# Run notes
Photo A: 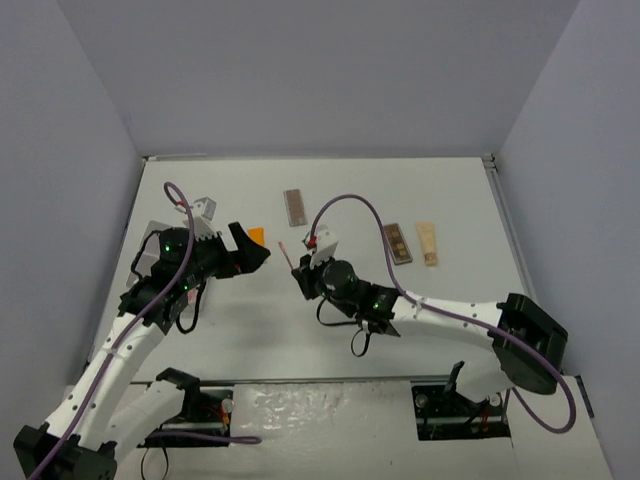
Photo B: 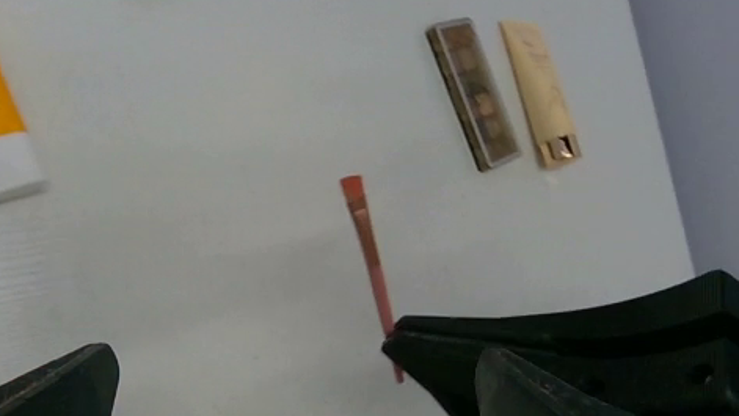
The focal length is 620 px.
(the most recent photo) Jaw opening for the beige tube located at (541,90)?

3.9 cm

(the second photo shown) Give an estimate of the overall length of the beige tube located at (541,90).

14.3 cm

